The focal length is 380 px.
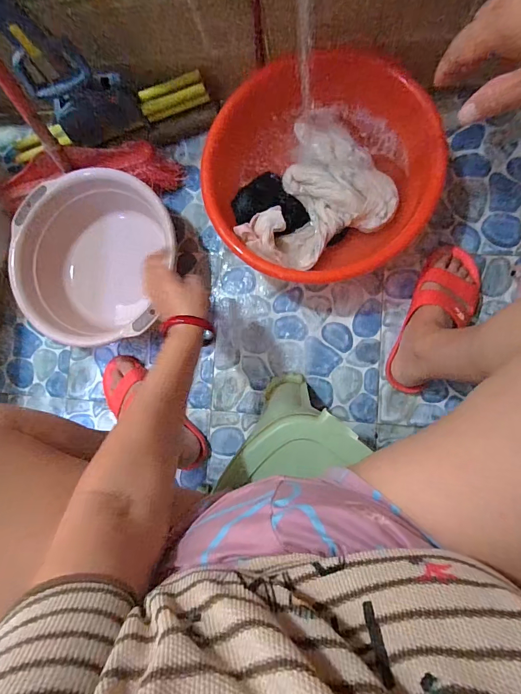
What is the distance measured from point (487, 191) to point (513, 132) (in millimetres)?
117

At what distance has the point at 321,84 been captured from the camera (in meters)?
0.644

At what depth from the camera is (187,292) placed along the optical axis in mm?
501

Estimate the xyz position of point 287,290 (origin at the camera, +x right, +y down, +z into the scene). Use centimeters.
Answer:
(5.0, -10.4, 69.2)

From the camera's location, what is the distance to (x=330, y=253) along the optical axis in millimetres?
645

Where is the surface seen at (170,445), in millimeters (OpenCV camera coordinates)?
(-95, 104, 398)

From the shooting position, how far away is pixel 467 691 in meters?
0.163

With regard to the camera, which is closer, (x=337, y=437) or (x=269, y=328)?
(x=337, y=437)

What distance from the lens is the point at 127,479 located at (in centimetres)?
34.8

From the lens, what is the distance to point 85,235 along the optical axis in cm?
75.1

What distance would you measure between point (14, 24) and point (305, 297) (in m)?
0.557

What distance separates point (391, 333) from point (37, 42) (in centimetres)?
68.7

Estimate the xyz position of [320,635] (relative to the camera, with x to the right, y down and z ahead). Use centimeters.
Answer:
(3.1, 15.0, 19.6)

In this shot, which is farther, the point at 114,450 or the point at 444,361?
the point at 444,361

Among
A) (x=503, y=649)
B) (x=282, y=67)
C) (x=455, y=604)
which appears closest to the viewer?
(x=503, y=649)

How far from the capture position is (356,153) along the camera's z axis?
0.637 metres

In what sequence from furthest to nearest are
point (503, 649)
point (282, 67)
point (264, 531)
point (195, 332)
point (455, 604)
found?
1. point (282, 67)
2. point (195, 332)
3. point (264, 531)
4. point (455, 604)
5. point (503, 649)

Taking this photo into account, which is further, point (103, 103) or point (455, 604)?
point (103, 103)

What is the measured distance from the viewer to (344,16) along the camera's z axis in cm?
56.7

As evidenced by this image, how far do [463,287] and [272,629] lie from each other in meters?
0.578

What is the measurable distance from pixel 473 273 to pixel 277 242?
0.331 m

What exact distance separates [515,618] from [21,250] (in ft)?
2.595

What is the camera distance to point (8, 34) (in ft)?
1.625
